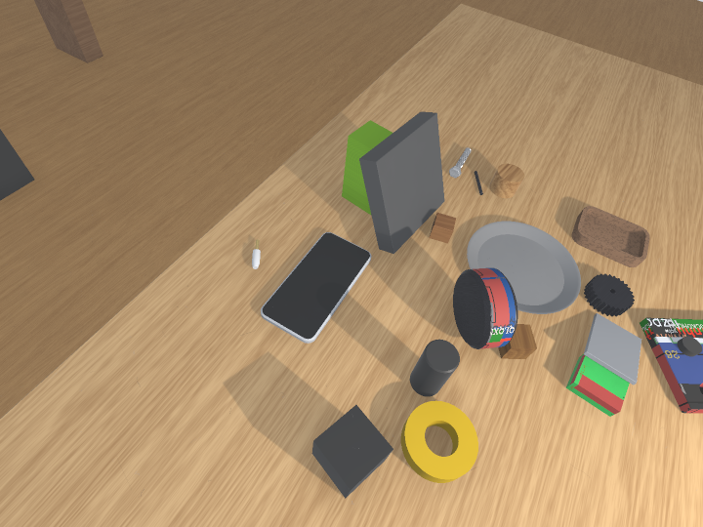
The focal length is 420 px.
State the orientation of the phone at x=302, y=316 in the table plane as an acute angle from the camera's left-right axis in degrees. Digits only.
60
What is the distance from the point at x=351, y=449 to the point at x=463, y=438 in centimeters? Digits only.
11.3
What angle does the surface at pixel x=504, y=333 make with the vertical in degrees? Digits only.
23
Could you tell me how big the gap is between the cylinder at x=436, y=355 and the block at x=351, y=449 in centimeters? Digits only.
7.0
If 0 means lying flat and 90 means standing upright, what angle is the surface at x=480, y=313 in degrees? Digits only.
89
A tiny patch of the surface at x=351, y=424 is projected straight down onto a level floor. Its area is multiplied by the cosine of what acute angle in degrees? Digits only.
0
